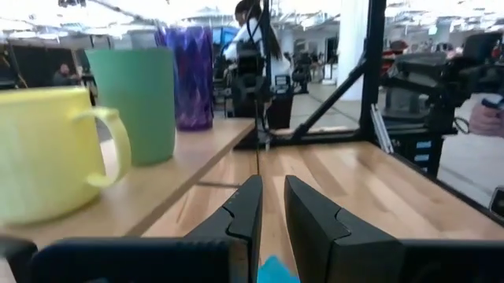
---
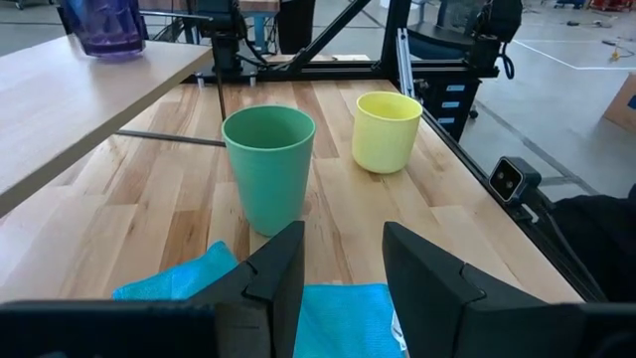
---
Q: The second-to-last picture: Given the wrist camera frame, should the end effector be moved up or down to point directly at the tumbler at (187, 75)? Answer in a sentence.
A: Move up in the image.
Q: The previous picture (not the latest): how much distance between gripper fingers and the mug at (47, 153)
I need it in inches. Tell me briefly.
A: Looks like 6.4 inches.
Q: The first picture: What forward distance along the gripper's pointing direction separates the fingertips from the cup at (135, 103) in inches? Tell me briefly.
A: 6.1 inches more.
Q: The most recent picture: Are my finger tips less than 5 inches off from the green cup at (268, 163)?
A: no
